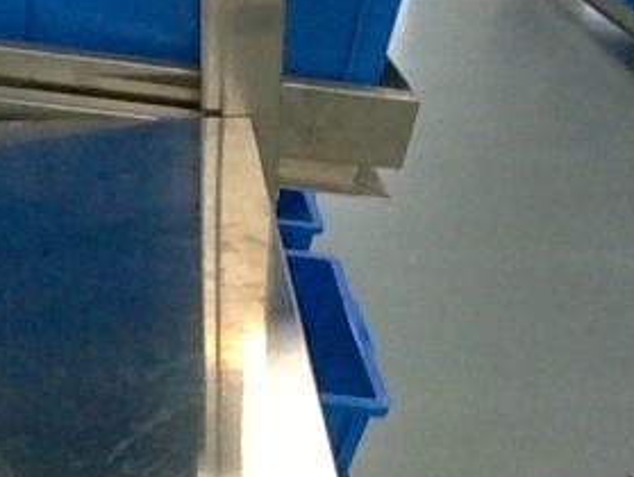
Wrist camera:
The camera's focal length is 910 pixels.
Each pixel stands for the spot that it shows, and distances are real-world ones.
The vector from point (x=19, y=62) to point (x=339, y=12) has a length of 0.282 m.
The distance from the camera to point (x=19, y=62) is 0.752 m.
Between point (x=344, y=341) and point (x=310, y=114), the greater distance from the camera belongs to point (x=344, y=341).
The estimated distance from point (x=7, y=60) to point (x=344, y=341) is 0.613 m.
